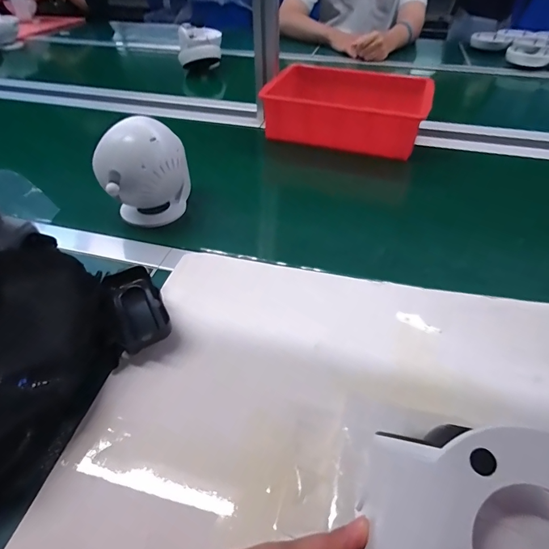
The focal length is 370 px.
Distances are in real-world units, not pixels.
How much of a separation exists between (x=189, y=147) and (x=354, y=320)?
68.5cm

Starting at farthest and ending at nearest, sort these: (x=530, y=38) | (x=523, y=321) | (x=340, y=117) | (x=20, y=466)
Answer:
1. (x=530, y=38)
2. (x=340, y=117)
3. (x=523, y=321)
4. (x=20, y=466)

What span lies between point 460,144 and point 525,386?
0.565 metres

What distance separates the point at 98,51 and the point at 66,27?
176 mm

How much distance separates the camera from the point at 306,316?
15.50 inches

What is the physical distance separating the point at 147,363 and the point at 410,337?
26.3 centimetres

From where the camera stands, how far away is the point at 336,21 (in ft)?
4.382

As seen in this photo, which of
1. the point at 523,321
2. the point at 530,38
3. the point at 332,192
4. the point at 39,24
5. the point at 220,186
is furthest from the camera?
the point at 39,24

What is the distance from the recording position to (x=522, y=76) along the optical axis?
104.0cm

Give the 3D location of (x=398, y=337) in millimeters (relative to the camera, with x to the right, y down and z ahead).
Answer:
(128, 65, 380)

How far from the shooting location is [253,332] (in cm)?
37.8

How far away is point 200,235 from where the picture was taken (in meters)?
1.046

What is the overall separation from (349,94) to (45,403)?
72.1cm

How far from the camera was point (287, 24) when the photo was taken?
3.789ft

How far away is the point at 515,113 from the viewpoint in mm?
1879

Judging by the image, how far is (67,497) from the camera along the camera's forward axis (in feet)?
0.874

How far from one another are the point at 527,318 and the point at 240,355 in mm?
305

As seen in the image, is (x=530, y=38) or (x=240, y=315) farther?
(x=530, y=38)

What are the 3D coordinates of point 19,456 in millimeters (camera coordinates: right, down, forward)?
(-194, 139, 281)

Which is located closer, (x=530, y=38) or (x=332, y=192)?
(x=332, y=192)

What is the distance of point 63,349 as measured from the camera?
1.015 feet

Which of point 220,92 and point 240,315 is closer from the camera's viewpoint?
point 240,315

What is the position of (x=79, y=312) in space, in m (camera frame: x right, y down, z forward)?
(-0.173, 0.034, 0.328)
